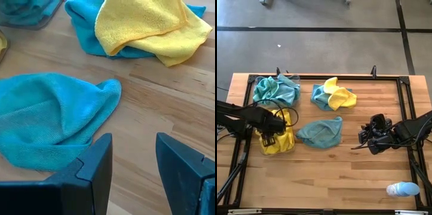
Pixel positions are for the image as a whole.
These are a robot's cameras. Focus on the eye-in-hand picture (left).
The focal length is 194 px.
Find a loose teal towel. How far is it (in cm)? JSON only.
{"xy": [43, 119], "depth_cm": 29.9}
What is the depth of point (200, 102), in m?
0.268
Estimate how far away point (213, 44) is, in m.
0.303
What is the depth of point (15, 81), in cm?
32.9
